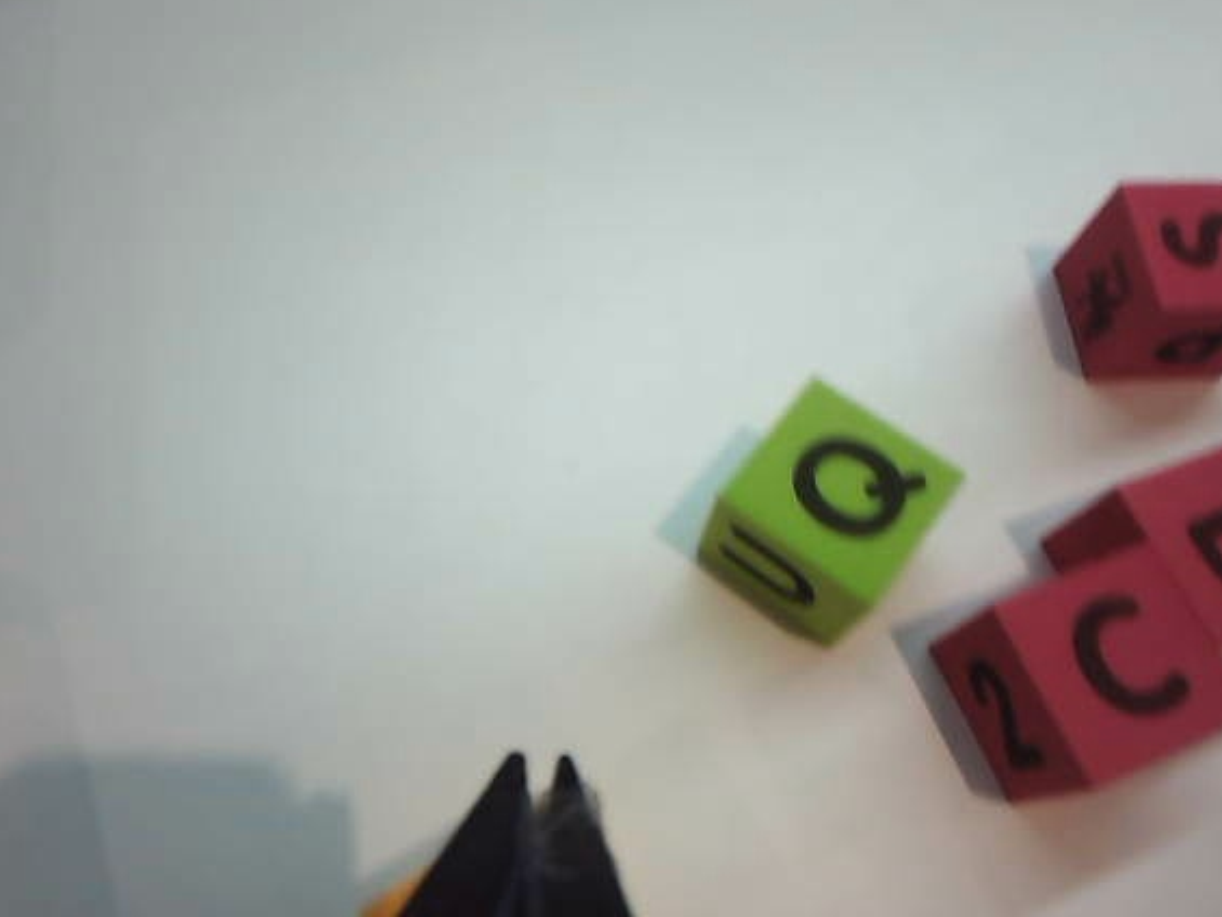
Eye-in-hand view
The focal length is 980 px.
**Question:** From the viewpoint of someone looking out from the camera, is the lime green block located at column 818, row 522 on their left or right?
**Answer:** right

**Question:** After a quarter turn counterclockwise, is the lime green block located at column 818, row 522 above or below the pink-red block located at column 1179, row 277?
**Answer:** below

